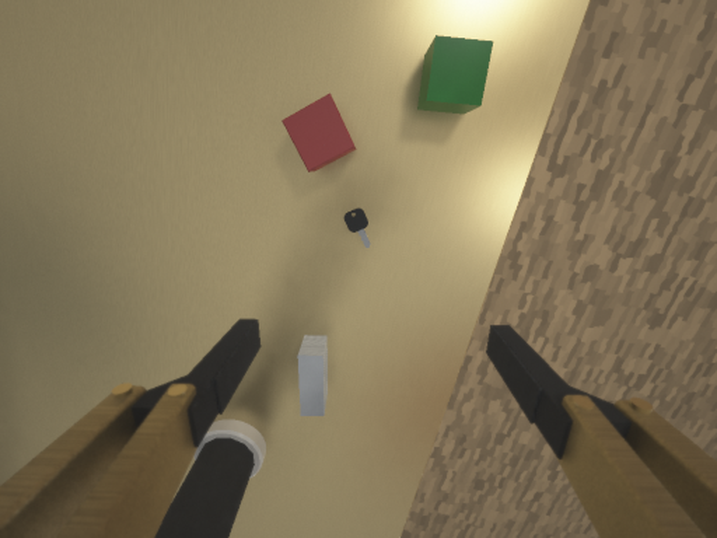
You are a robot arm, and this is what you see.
I'd like the distance from the camera to the block at <319, 133>. Answer: Maybe 259 millimeters.
How far from the camera would you say the key at <357, 224> is? Answer: Its depth is about 326 millimeters.
Can you estimate how far the block at <319, 133> is from the key at <357, 224>? Answer: About 98 millimeters, straight-line.
Does point <80, 173> appear closer to the camera than point <649, 206> in this picture? Return a boolean. Answer: true
How far would I have to move to get from point <135, 279> to point <709, 42> in a straight line? Answer: Roughly 1548 millimeters in a straight line.
